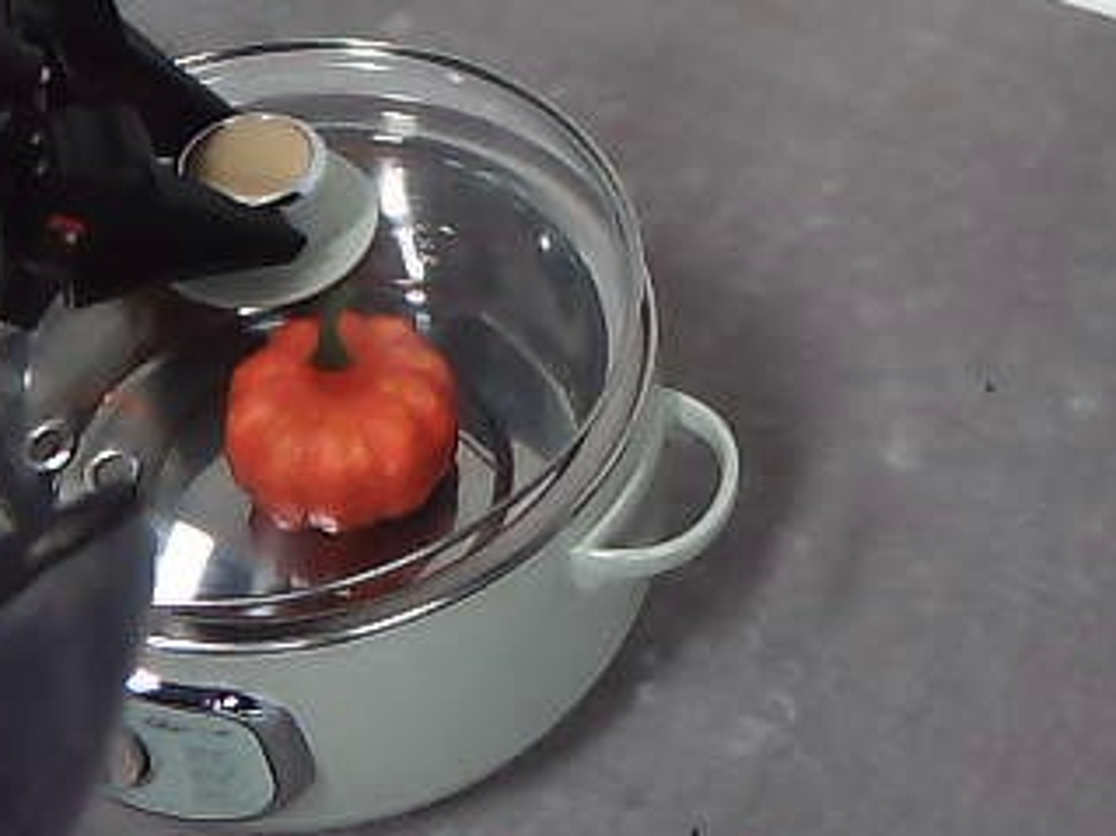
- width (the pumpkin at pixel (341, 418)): 8.0 cm
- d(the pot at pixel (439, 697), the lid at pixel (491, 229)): 18.1 cm
